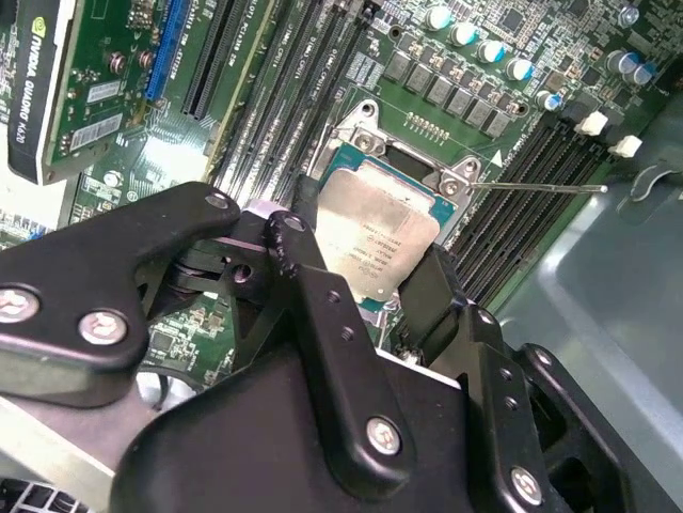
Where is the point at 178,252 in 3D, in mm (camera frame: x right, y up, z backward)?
(-37, 0, -96)

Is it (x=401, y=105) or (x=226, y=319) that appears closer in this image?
(x=401, y=105)

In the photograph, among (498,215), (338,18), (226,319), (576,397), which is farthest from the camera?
(226,319)

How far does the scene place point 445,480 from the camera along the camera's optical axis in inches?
2.67

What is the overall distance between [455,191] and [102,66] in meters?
0.149

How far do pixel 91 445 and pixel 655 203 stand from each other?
217mm

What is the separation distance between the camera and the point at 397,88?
0.186 m

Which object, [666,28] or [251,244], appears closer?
[251,244]

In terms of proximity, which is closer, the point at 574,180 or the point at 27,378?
the point at 27,378

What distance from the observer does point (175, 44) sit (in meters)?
0.175

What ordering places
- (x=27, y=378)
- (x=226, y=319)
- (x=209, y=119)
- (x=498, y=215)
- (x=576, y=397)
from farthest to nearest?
1. (x=226, y=319)
2. (x=498, y=215)
3. (x=209, y=119)
4. (x=576, y=397)
5. (x=27, y=378)

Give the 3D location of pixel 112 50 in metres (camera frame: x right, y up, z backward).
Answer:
(-0.072, 0.064, -0.132)

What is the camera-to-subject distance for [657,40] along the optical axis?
179 mm

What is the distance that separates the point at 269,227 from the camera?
10.9 centimetres

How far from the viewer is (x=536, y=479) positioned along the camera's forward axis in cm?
6.9

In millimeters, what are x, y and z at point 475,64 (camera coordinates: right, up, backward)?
(59, 82, -182)

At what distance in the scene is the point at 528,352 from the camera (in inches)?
4.45

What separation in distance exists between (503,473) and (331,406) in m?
0.030

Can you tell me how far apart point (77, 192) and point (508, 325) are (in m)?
0.233

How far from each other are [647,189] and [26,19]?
231mm

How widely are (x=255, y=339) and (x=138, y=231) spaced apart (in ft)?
0.113

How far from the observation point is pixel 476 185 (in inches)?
7.97

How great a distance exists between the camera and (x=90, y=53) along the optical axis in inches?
4.77
